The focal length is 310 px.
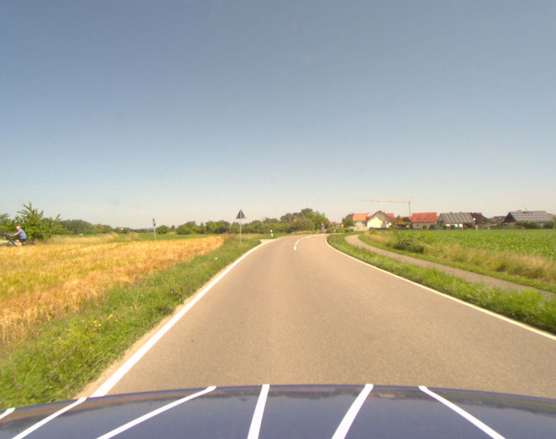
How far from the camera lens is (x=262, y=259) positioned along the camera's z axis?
50.9 ft

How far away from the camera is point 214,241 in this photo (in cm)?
2144

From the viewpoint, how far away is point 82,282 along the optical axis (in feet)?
25.8

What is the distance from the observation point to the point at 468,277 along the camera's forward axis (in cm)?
1190

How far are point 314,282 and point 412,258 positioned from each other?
36.5 ft

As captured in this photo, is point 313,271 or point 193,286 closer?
point 193,286

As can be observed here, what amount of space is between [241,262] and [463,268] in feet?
31.7

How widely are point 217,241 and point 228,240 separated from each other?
8.80 ft

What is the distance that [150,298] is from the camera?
602 centimetres

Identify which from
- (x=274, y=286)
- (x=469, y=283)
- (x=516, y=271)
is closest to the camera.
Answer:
(x=274, y=286)

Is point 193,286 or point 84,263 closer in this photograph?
point 193,286

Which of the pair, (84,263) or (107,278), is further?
(84,263)

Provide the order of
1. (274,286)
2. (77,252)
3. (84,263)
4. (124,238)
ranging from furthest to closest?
(124,238)
(77,252)
(84,263)
(274,286)

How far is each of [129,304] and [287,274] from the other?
5715 millimetres

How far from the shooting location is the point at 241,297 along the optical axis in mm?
7229

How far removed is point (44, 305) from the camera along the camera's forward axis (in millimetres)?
5406

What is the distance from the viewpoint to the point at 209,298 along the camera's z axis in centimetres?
714

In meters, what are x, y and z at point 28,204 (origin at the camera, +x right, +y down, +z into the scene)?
(-25.00, -1.51, 29.69)

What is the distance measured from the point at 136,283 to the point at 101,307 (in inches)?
82.7

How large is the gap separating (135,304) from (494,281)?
1155 cm

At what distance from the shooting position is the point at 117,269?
10524 mm

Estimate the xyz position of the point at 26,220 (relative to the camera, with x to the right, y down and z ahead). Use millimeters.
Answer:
(-24525, 161, 28745)

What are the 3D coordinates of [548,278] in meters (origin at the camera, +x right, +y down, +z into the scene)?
(8.90, 1.95, 10.37)
